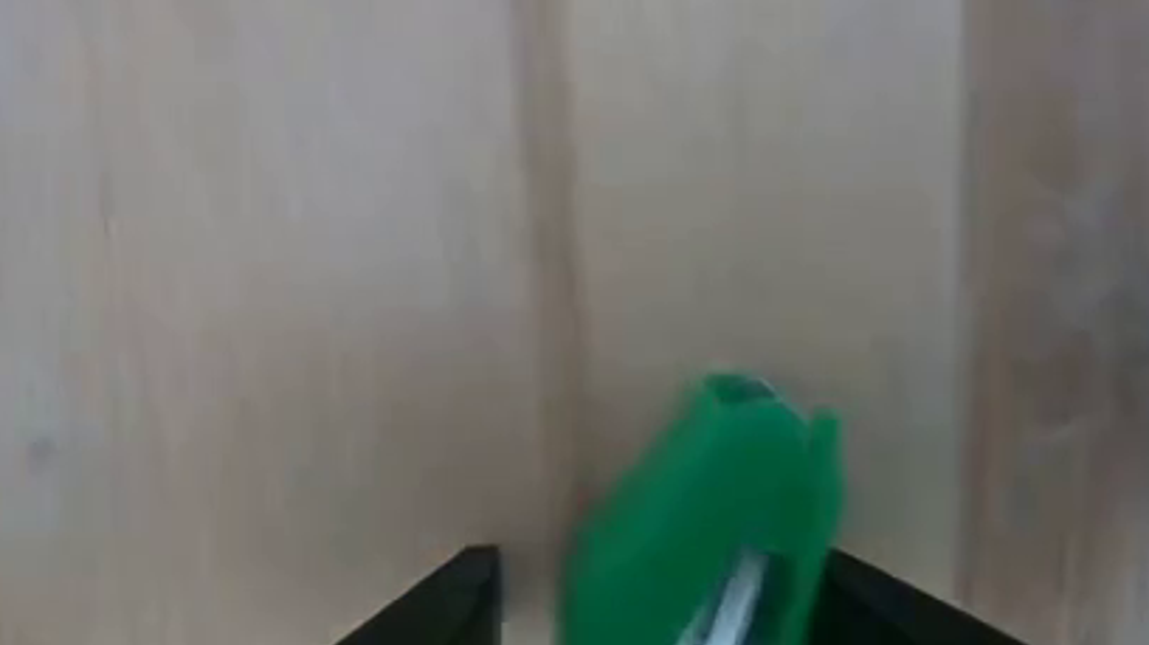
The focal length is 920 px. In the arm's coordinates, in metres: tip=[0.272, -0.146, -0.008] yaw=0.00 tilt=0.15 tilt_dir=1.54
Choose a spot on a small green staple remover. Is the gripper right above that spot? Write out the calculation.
Small green staple remover: pixel (711, 505)
Where the gripper would land: (645, 577)
Offset right in the picture ≈ 0.005 m
Offset up in the picture ≈ 0.013 m
Picture right, in the arm's axes = (cos(yaw), sin(yaw)) = (cos(0.00), sin(0.00)) = (1.000, 0.000)
Picture up, in the arm's axes = (-sin(yaw), cos(yaw)) = (0.000, 1.000)
Move = offset right * picture right + offset up * picture up = 0.005 * (1.000, 0.000) + 0.013 * (0.000, 1.000) = (0.005, 0.013) m
Target = tip + move = (0.272, -0.146) + (0.005, 0.013) = (0.277, -0.133) m
Length of the move = sqrt(0.005^2 + 0.013^2) = 0.014 m
Lined up (within 0.02 m)? 0.014 < 0.02, so yes
